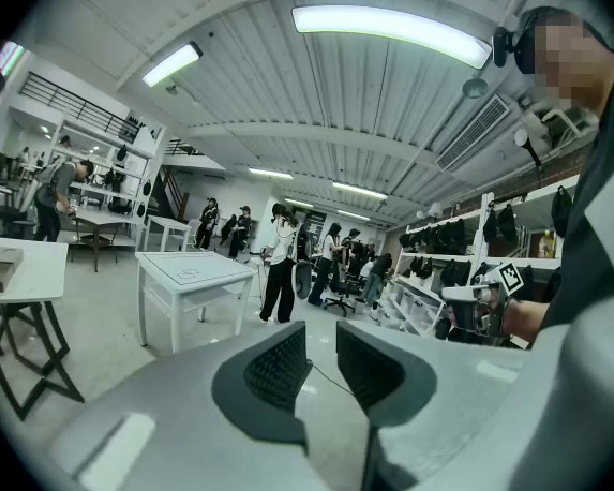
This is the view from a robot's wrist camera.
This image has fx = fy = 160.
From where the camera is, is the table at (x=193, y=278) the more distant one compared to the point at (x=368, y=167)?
no
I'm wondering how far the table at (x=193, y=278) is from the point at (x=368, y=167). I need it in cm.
318.0 centimetres
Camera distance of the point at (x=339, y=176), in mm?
3612 millimetres
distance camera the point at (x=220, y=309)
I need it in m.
1.897 metres
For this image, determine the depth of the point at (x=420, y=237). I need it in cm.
193.4 centimetres
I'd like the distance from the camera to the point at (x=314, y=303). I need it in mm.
3020 millimetres
